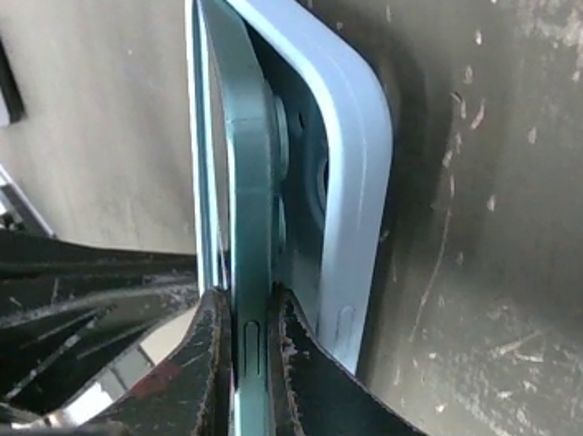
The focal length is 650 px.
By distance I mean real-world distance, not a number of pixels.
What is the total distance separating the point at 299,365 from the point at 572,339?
0.046 m

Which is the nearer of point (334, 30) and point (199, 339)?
point (199, 339)

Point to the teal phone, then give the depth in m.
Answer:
(246, 243), 0.118 m

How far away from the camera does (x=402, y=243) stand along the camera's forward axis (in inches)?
5.35

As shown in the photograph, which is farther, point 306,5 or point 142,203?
point 142,203

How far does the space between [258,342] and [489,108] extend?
0.177ft

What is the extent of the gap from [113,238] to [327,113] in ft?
0.854

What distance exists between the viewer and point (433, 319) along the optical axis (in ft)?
0.448

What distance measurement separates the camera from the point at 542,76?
9.5 centimetres

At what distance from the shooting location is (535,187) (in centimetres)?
10.3

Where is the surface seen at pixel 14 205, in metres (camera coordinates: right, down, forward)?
(-0.251, -0.011, 0.577)

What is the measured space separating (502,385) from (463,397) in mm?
14

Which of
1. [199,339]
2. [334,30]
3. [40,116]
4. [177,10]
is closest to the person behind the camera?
[199,339]

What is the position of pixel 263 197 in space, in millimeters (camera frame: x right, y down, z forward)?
(-5, -4, 113)

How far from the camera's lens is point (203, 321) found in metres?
0.120

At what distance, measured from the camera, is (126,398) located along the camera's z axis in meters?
0.086

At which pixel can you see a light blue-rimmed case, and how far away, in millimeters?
(349, 177), 114 millimeters

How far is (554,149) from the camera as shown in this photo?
9.7 centimetres

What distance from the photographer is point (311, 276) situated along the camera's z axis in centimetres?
13.8
